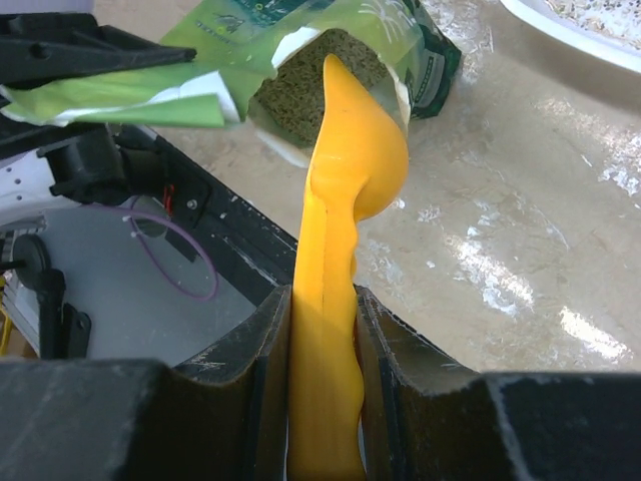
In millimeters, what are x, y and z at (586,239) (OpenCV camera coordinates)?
(226, -6, 341)

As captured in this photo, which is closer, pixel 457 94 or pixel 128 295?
pixel 457 94

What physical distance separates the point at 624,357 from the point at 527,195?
16.4cm

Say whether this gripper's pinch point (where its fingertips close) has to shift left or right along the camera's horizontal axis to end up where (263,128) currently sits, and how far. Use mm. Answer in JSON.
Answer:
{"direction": "left", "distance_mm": 36}

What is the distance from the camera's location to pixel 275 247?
49.9 centimetres

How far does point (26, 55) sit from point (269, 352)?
231mm

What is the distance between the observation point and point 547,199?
35.1cm

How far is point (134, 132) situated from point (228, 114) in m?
0.49

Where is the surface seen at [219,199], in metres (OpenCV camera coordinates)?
(-0.147, -0.063, 0.532)

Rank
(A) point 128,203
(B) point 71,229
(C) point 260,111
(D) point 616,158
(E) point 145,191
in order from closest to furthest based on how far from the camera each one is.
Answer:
(C) point 260,111 < (D) point 616,158 < (E) point 145,191 < (A) point 128,203 < (B) point 71,229

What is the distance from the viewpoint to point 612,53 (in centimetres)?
25.2

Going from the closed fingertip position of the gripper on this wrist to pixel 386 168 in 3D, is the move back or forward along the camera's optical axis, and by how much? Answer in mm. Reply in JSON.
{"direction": "forward", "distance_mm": 24}

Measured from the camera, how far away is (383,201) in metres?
0.18

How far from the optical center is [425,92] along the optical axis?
33.1 centimetres

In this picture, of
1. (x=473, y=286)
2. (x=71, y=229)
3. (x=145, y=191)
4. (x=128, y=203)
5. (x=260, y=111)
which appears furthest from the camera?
(x=71, y=229)

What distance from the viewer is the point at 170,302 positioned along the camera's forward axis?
0.60m

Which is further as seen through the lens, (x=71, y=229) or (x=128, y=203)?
(x=71, y=229)

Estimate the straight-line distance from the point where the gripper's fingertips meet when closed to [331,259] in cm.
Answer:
1.8

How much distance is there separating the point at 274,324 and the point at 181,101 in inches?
5.13

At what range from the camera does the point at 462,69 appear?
0.37 metres

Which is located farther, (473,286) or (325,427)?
(473,286)

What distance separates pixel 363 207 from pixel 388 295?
28.1 cm

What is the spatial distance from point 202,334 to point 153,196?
0.21 metres

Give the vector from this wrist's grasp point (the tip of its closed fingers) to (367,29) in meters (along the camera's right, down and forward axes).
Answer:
(0.020, -0.123, 0.040)

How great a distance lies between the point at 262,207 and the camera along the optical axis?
0.50 meters

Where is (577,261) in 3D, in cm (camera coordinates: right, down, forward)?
(22.1, 1.3, 34.7)

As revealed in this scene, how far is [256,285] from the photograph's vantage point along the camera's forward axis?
518 mm
